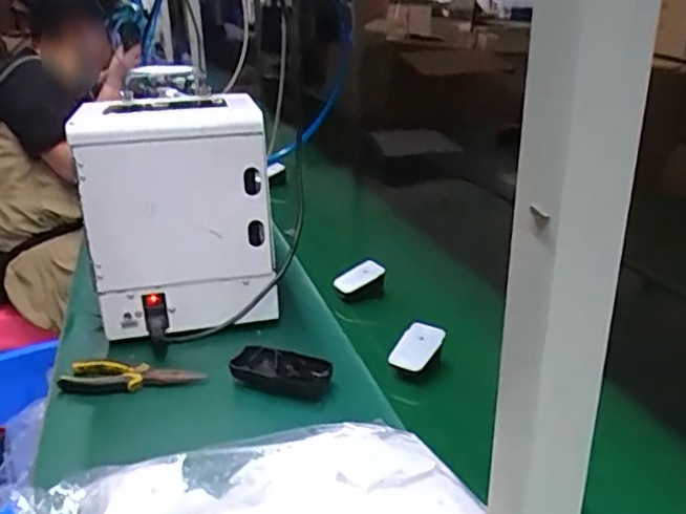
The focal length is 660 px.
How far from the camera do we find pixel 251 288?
0.833 metres

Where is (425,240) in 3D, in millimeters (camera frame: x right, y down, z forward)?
(179, -35, 1434)

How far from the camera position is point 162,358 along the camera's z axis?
78.4 cm

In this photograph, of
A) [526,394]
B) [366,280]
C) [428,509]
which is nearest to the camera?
[526,394]

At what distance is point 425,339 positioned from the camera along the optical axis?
0.773 m

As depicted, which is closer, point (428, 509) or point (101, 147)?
point (428, 509)

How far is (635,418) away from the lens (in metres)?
0.685

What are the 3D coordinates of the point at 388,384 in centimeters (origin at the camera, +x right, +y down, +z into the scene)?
(5.3, 14.9, 76.9)

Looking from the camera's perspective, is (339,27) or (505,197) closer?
(505,197)

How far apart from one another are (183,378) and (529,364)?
44.5 cm

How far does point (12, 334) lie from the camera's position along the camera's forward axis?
1505 millimetres

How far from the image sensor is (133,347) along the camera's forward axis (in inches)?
31.06

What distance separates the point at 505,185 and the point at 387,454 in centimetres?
114.1

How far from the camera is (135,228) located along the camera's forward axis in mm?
791

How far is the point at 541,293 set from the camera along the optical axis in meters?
0.359

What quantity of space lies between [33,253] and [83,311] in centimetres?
68.0

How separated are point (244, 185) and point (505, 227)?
1.027 meters

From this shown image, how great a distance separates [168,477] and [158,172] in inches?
14.26

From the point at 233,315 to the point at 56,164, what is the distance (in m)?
0.802

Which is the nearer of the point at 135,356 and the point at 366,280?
the point at 135,356

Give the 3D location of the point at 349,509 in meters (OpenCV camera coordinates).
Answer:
(0.005, 0.184, 0.480)

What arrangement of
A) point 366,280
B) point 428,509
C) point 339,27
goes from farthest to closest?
point 339,27 > point 366,280 > point 428,509

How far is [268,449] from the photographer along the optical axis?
0.546 m
